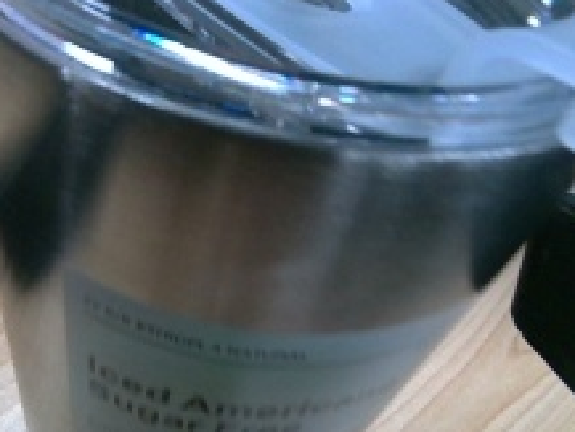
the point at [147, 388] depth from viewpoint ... 75 millimeters.
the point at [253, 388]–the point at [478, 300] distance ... 206 millimeters.
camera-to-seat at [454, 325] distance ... Seat not visible.
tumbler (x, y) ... [261, 245]
